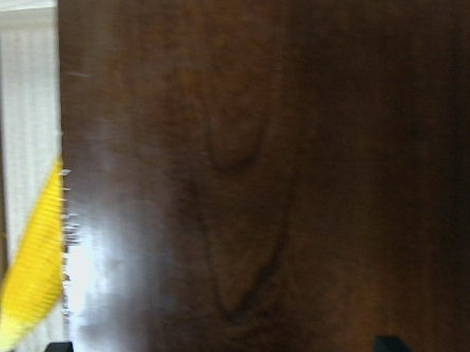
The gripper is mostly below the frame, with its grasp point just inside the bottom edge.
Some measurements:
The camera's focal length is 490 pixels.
How far ahead of the fingertips is the corn, measured along the gripper's pointing direction?
1. 0.193 metres
2. 0.361 metres
Answer: 1
Tell me whether the corn is left or right of the end effector.
1. right
2. left
Answer: 2
